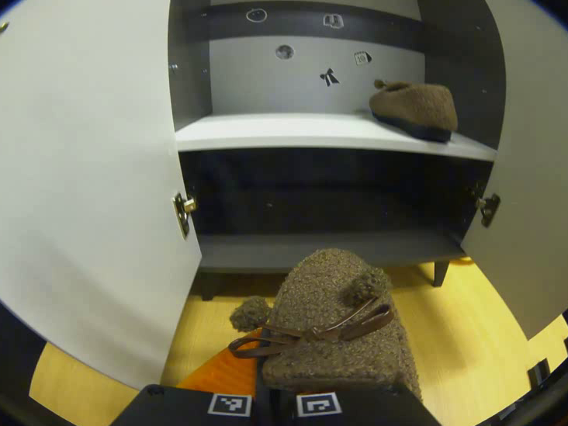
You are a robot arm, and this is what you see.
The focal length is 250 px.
Distance from camera to point (292, 164): does it exceed 100 cm? True or false?
Answer:
False
What's the range from the camera to point (126, 248)? Tell me briefly.
Answer:
The depth is 17.3 cm.
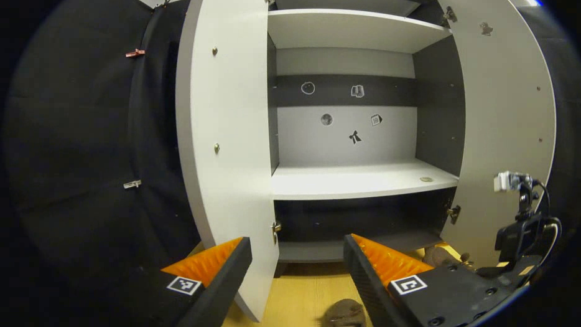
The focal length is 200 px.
Distance from camera to point (223, 213): does it exceed 40 cm? True or false?
Answer:
False
What's the range from the camera to point (234, 43)? Tell me briefly.
Answer:
The depth is 18.3 cm.
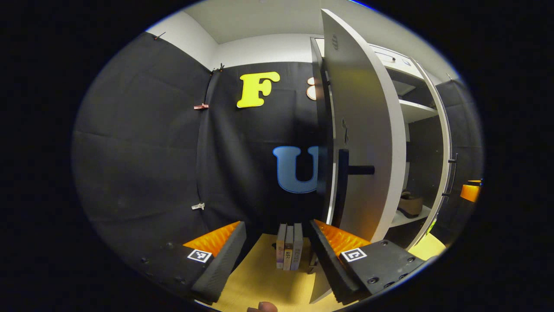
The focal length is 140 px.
Distance from camera to point (323, 80): does it exceed 80 cm? True or false?
Answer:
False
What's the range from the camera to point (325, 81)? Tell me briefly.
Answer:
The depth is 32.2 cm.
